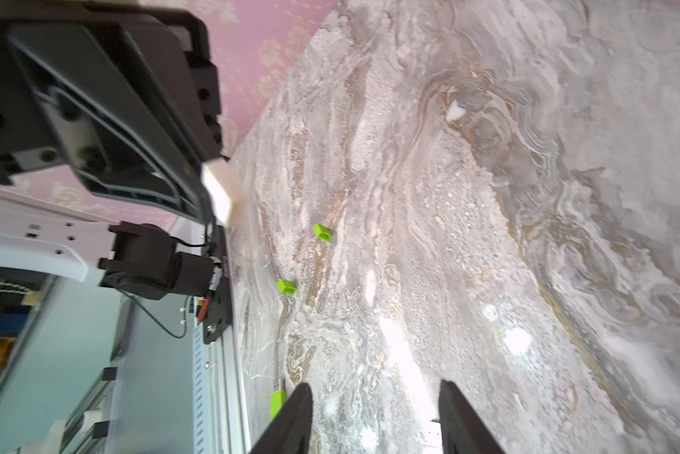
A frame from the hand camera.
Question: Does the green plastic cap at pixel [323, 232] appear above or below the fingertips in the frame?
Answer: above

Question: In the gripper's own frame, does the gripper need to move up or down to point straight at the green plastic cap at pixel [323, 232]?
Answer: down

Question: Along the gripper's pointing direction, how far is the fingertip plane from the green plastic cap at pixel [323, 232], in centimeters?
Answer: 23.0 centimeters

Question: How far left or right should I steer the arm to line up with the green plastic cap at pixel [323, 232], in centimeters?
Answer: left by 6.0 centimeters

